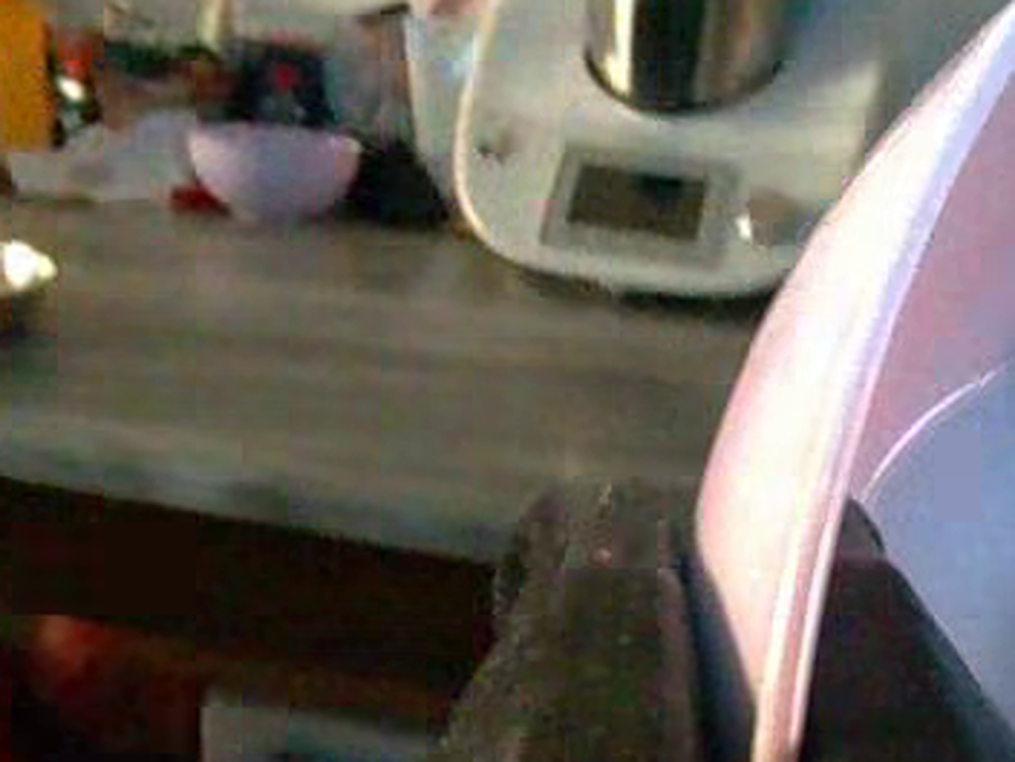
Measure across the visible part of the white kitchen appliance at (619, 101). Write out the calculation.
Physical span ≈ 28.7 cm
Opposite edges: (466, 98), (881, 107)
Span in pixels = √((881 − 466)² + (107 − 98)²) = 415 px
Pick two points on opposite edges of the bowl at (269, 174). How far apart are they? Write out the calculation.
Physical span ≈ 12.2 cm
Opposite edges: (197, 174), (356, 174)
Span in pixels = 356 − 197 = 159 px
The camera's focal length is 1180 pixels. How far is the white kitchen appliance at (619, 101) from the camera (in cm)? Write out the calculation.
Distance = focal length × physical span / span in pixels = 1180 × 28.7 / 415 = 81.6 cm
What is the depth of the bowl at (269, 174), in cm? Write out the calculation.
Distance = focal length × physical span / span in pixels = 1180 × 12.2 / 159 = 90.5 cm
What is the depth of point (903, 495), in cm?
12.7
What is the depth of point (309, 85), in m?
1.036
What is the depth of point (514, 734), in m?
0.063
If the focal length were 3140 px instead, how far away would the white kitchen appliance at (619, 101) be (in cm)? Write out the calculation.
Distance = focal length × physical span / span in pixels = 3140 × 28.7 / 415 = 217.2 cm
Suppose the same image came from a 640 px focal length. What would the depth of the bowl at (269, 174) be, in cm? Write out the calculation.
Distance = focal length × physical span / span in pixels = 640 × 12.2 / 159 = 49.1 cm
